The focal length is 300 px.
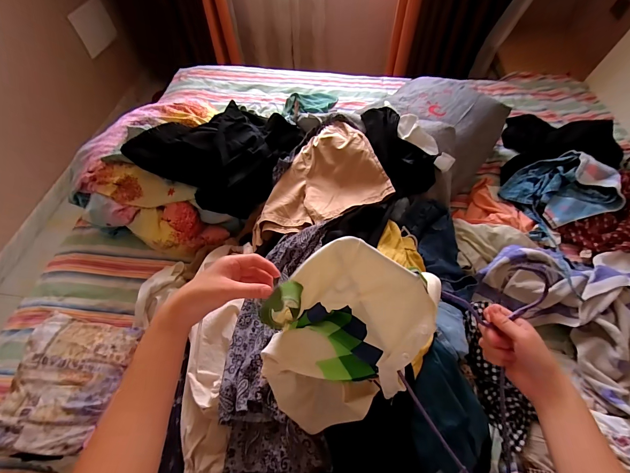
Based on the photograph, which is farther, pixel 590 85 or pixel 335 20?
pixel 335 20

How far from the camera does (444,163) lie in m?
0.836

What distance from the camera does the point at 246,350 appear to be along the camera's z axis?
65.6 cm

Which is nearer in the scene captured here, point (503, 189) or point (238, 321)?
point (238, 321)

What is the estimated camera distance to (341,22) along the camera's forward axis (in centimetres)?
196.8

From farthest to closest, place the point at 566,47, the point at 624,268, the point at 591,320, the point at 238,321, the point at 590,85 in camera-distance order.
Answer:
the point at 566,47
the point at 590,85
the point at 624,268
the point at 591,320
the point at 238,321

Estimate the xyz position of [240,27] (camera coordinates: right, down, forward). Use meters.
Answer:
(-0.498, -1.399, 2.011)

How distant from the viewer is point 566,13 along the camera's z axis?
1701 millimetres

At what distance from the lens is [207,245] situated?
3.113 ft

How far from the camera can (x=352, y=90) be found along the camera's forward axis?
1472 millimetres

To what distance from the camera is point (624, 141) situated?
116.3cm

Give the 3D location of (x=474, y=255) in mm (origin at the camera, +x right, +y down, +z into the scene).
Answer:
(460, 55, 870)

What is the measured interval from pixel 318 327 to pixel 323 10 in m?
2.159

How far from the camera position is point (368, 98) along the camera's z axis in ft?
4.688

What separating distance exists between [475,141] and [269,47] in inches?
69.70

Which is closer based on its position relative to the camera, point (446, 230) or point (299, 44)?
point (446, 230)

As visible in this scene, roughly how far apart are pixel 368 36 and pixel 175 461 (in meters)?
2.360

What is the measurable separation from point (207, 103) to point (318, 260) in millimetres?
1101

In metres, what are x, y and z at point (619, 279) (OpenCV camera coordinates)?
(0.787, 0.111, 0.778)

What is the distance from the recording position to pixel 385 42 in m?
2.016

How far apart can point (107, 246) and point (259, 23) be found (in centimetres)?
183.6

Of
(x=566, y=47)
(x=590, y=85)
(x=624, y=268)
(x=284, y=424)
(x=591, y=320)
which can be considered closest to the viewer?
(x=284, y=424)

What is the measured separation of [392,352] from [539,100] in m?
1.484
